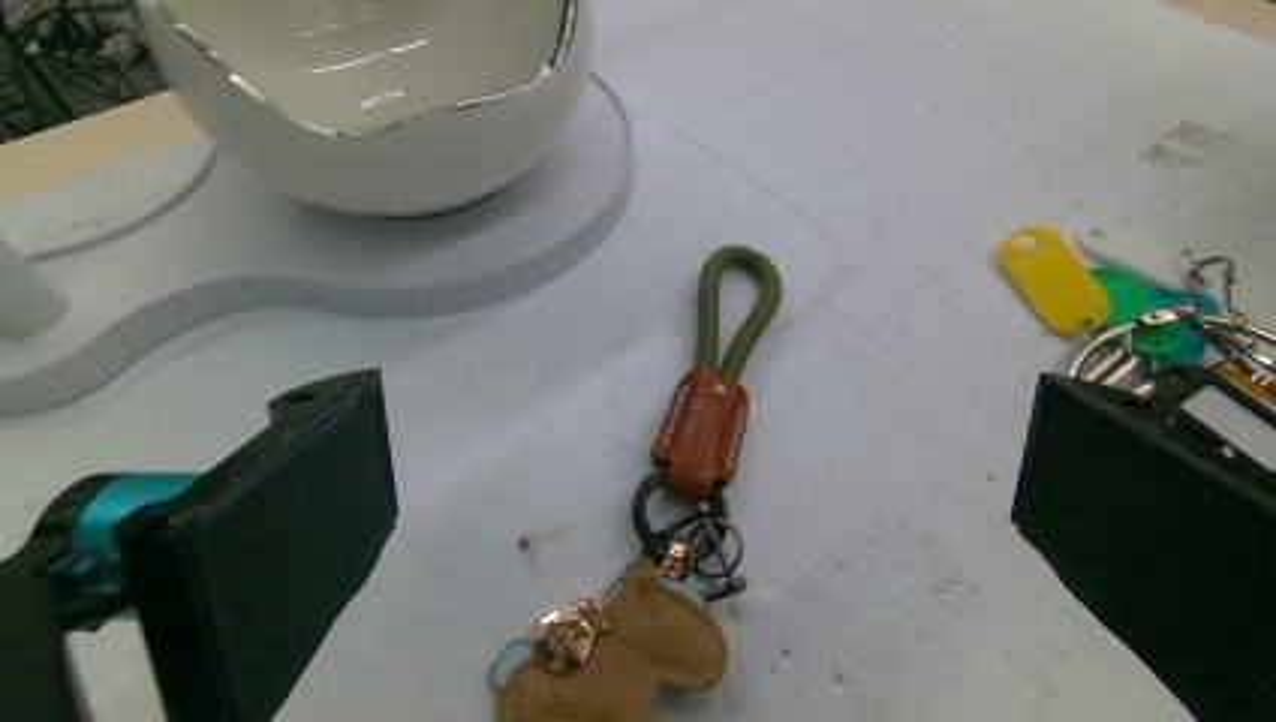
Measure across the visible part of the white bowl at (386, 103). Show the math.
Actual span: about 11.1 cm
Opposite edges: (191, 108), (570, 108)
Span in pixels = 570 - 191 = 379 px
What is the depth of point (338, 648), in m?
0.163
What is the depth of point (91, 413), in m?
0.201
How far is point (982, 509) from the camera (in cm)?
19.1
